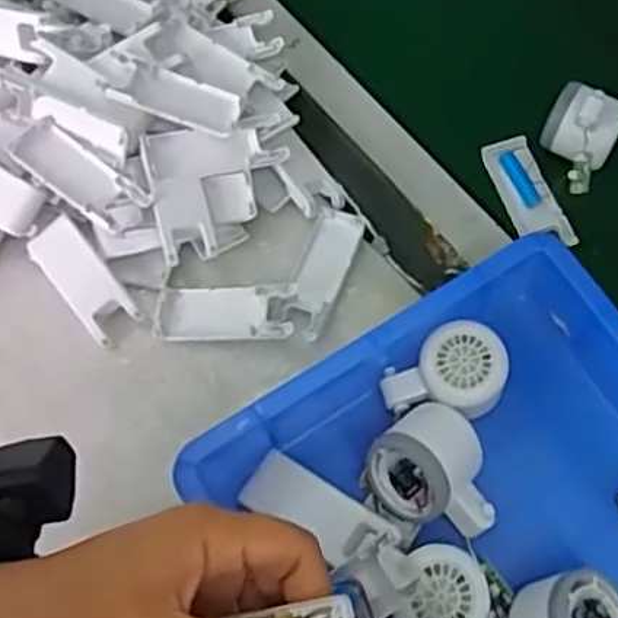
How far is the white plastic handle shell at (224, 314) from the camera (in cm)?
58.8
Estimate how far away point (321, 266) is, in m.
0.605
